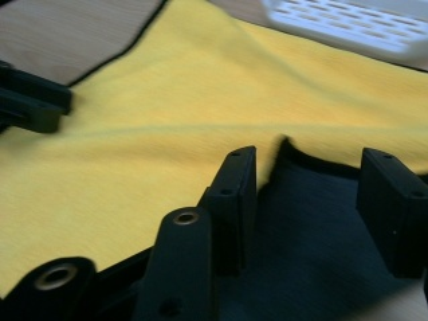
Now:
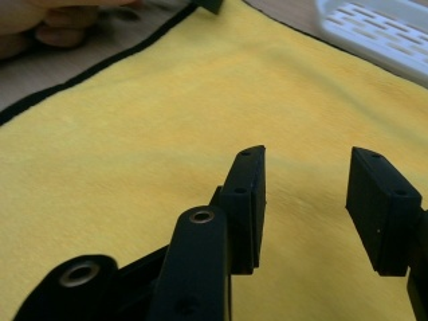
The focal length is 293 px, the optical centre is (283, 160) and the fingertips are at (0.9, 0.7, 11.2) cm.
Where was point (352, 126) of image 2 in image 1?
[294, 96]
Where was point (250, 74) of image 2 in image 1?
[209, 64]
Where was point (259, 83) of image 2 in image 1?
[216, 70]
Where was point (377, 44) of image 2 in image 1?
[319, 25]
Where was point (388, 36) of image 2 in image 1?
[330, 16]
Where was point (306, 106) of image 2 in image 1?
[255, 84]
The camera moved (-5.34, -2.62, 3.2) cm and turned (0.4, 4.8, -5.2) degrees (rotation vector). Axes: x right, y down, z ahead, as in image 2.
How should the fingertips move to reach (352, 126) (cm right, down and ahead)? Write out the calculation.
Same point in image 1: (294, 96)
Lens distortion: small
With the camera's turn undone = (294, 96) rotated by (-0.4, -4.8, 5.2) degrees = (275, 98)
Parallax in x = 275 - 352 = -77 px
Pixels from centre = 275 - 283 = -8 px
Depth = (focal length × move right - pixels from centre × move ahead) / parallax = (293 × (-5.34) - (-8) × 3.2) / (-77) = (-1564.62 - (-25.6)) / (-77) = -1539.02 / (-77) = 20.0 cm
Right of the camera = (x - centre x) × depth / focal length = (352 - 283) × 20.0 / 293 = 4.7 cm
Down from the camera = (y - centre y) × depth / focal length = (126 - 160) × 20.0 / 293 = -2.3 cm
Offset = (right, down, depth) - fingertips = (4.7, -2.3, 20.0) - (0.9, 0.7, 11.2) = (3.8, -3.0, 8.8) cm
Between the fingers? no
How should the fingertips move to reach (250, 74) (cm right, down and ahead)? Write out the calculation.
Same point in image 1: (209, 64)
Lens distortion: small
With the camera's turn undone = (209, 64) rotated by (-0.4, -4.8, 5.2) degrees = (192, 56)
Parallax in x = 192 - 250 = -58 px
Pixels from centre = 192 - 283 = -91 px
Depth = (focal length × move right - pixels from centre × move ahead) / parallax = (293 × (-5.34) - (-91) × 3.2) / (-58) = (-1564.62 - (-291.2)) / (-58) = -1273.42 / (-58) = 22.0 cm
Right of the camera = (x - centre x) × depth / focal length = (250 - 283) × 22.0 / 293 = -2.5 cm
Down from the camera = (y - centre y) × depth / focal length = (74 - 160) × 22.0 / 293 = -6.5 cm
Offset = (right, down, depth) - fingertips = (-2.5, -6.5, 22.0) - (0.9, 0.7, 11.2) = (-3.4, -7.2, 10.8) cm
Between the fingers? no
